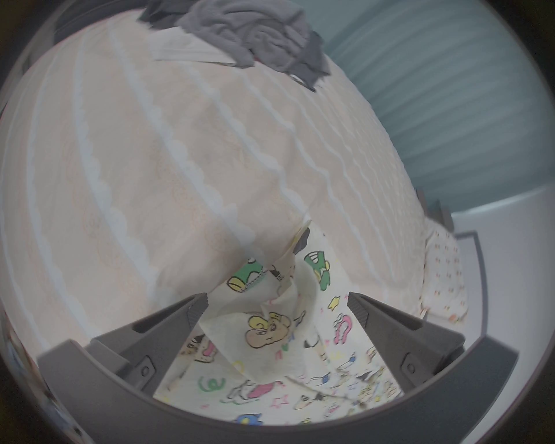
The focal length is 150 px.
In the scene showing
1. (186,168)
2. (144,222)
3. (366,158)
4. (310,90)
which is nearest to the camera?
(144,222)

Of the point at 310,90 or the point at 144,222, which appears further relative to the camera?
the point at 310,90

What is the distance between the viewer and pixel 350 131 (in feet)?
1.105

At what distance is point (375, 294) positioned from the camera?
9.14 inches

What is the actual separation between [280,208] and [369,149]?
0.419 m

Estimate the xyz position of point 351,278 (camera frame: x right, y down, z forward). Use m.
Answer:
(0.111, 0.084, 0.200)

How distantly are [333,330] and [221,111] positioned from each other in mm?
311

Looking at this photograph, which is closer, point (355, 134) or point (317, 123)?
point (317, 123)

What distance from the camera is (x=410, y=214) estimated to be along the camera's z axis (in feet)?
1.824

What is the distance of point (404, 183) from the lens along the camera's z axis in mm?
612

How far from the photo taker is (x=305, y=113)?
240mm

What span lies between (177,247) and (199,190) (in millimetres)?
52

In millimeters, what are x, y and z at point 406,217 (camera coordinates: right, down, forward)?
(518, -19, 484)

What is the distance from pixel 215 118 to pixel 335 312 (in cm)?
28.1

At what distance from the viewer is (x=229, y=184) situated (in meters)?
0.138

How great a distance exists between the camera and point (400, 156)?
0.961m

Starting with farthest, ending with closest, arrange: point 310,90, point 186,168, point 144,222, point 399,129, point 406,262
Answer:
point 399,129, point 406,262, point 310,90, point 186,168, point 144,222

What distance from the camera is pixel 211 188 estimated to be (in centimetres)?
12.8

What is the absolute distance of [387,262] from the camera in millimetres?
294

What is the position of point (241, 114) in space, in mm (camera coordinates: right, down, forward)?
(-45, -137, 162)

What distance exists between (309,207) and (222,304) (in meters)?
0.144

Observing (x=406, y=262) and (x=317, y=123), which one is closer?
(x=317, y=123)

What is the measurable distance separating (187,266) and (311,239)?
13.1 centimetres
